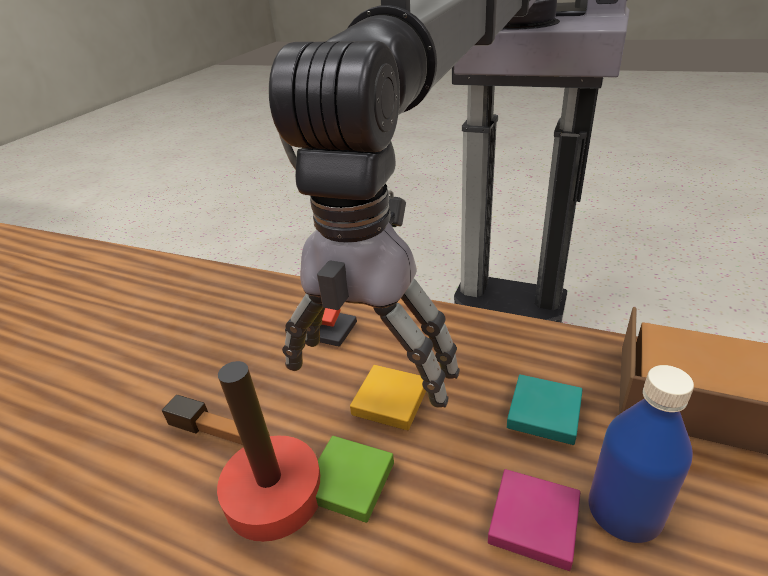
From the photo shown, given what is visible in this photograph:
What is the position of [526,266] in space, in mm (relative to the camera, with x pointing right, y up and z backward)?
(609, 92, -2193)

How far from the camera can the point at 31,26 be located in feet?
13.89

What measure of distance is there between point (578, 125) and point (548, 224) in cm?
30.0

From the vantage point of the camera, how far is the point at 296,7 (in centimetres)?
689.1

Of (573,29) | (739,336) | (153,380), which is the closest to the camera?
(153,380)

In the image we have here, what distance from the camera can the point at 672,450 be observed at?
0.41m

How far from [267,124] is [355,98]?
4092mm

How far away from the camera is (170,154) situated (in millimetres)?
3697

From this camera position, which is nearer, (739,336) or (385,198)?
(385,198)

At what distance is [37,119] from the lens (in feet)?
14.44

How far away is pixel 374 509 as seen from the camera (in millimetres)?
522

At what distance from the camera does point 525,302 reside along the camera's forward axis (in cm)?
173.9

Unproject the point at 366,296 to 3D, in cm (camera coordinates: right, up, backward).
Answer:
(-1.4, -0.7, -39.7)

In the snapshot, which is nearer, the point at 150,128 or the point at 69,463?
the point at 69,463

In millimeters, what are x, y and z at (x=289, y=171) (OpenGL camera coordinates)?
(-602, 742, -3266)

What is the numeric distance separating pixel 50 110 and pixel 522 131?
13.192 feet

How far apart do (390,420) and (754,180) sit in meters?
2.94

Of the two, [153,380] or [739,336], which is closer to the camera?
[153,380]

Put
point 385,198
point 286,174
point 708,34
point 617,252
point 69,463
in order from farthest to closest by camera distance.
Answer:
point 708,34, point 286,174, point 617,252, point 69,463, point 385,198

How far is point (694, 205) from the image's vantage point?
2.52 meters

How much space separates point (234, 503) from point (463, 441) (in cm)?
25.2

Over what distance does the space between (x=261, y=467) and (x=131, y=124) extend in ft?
15.35

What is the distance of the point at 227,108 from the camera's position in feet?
15.06
